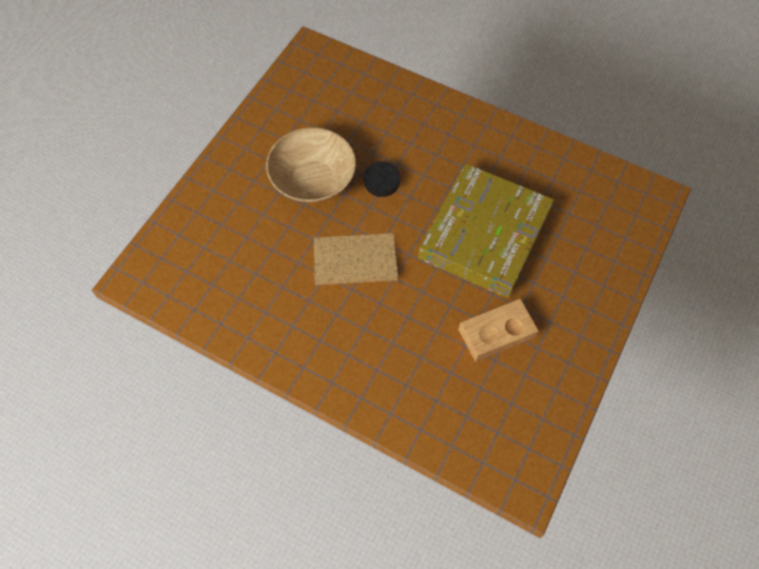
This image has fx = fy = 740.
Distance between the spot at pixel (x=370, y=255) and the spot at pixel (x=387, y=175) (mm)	137
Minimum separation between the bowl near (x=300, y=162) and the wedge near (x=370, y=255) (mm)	53
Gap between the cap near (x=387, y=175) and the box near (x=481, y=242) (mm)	79
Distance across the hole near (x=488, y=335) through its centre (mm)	26
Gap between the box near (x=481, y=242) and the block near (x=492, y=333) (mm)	15
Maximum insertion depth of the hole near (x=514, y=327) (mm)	9
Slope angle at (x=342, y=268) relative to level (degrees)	10
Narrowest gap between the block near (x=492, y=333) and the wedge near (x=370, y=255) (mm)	115
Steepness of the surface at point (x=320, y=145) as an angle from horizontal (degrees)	44
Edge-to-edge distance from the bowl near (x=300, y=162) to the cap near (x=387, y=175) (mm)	24
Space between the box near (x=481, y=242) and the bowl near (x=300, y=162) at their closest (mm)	138
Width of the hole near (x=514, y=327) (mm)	26
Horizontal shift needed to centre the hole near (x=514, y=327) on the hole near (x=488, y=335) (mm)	38
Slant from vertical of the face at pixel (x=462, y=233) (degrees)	90
